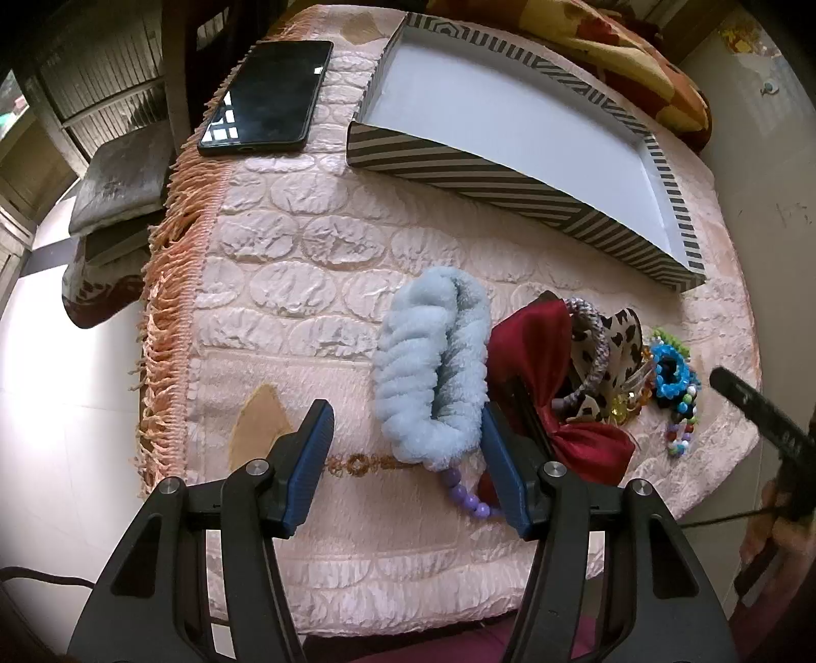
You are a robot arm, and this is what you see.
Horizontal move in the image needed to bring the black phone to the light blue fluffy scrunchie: right.
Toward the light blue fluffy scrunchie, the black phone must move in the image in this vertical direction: down.
